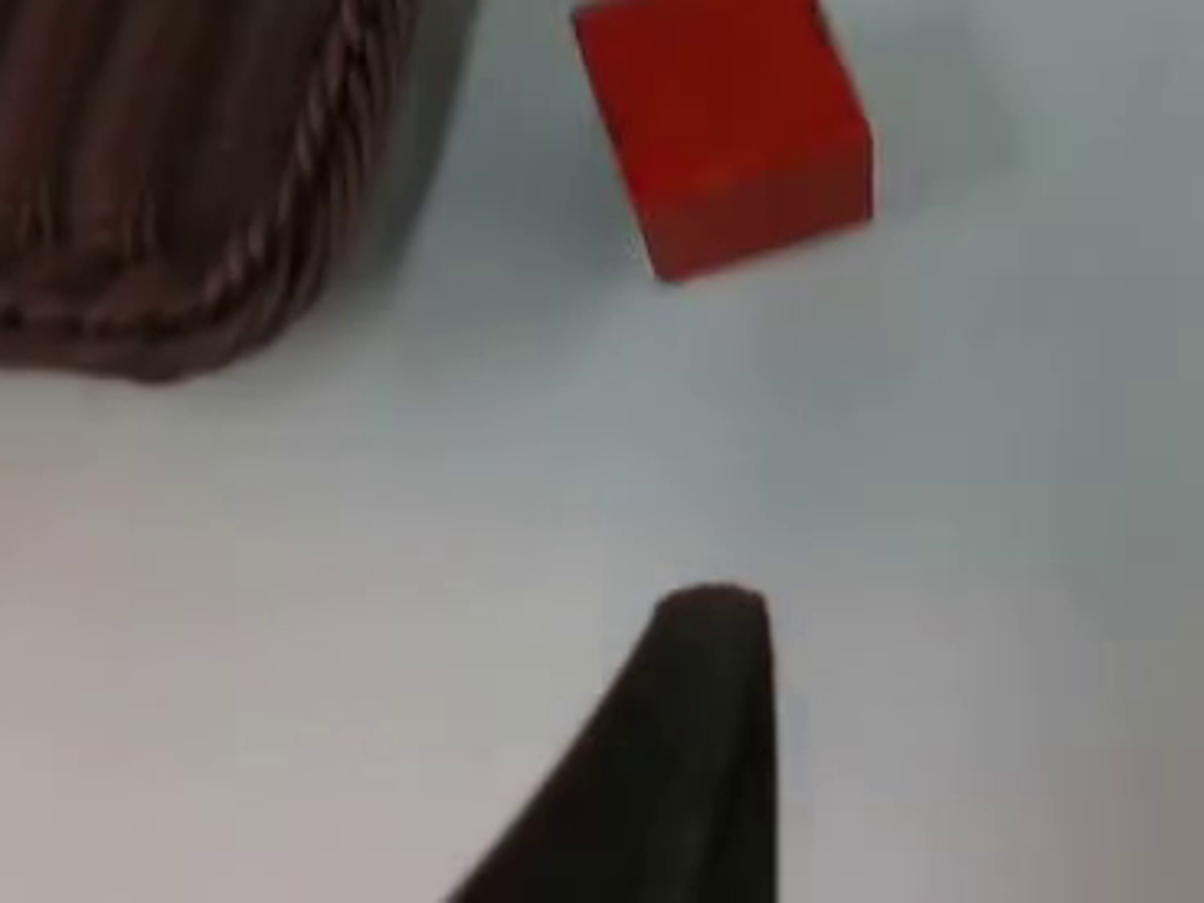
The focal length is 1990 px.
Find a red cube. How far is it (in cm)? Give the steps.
Location: (727, 103)
Edge pixels: (617, 149), (846, 72)
Apparent size = sqrt((846 - 617)^2 + (149 - 72)^2) = 242 px
Physical size ≈ 4.8 cm
Distance from the camera = focal length * physical size / apparent size = 1990 * 4.8 / 242 = 39.5 cm
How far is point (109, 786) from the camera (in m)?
0.390
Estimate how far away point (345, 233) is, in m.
0.381
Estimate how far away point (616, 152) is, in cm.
39.3
